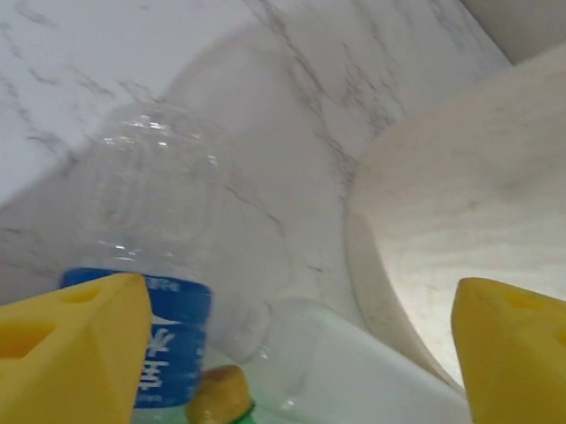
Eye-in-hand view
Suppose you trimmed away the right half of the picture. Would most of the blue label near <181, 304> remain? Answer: Yes.
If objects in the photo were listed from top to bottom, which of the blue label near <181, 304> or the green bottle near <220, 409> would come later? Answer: The green bottle.
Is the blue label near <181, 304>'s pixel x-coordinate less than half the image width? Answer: Yes.
